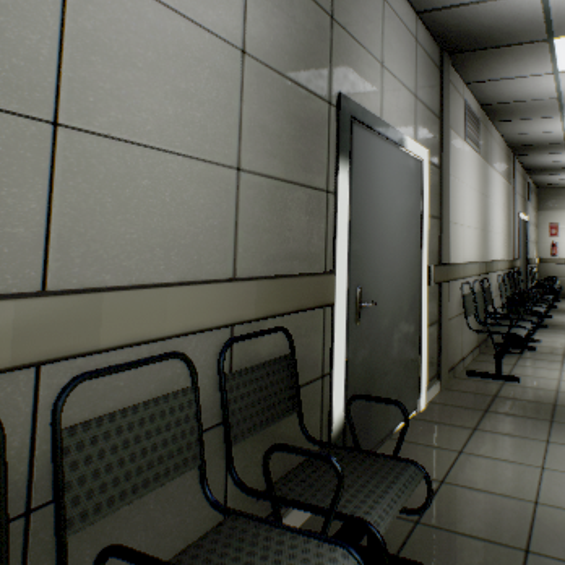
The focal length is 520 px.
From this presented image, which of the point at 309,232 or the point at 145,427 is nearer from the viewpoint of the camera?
the point at 145,427

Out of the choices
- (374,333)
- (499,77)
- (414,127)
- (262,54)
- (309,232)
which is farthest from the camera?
(499,77)

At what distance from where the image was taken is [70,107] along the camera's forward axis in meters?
1.41

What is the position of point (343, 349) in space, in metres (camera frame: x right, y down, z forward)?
(0.35, 0.36, 2.99)

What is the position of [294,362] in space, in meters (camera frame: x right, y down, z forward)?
(0.07, 0.34, 2.43)

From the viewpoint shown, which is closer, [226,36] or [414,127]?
[226,36]

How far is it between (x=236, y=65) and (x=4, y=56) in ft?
3.13

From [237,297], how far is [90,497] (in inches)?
31.8

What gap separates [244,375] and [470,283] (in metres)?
4.56

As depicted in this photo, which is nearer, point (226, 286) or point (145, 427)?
point (145, 427)

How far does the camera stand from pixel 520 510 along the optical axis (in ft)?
9.09

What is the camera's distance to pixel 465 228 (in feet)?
19.4

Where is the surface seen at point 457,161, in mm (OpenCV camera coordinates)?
(1943, -1349, 5469)

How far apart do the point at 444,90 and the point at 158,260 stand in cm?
404

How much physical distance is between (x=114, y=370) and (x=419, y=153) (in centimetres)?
330

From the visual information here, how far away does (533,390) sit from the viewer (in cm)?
501

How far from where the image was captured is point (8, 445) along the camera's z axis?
1387 millimetres

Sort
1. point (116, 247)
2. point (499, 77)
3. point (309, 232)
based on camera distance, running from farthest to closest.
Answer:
point (499, 77)
point (309, 232)
point (116, 247)

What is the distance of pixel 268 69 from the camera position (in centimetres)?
220

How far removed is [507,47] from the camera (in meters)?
4.56

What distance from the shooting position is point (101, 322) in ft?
4.97

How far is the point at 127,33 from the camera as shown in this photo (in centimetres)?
154

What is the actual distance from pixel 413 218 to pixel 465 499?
80.2 inches
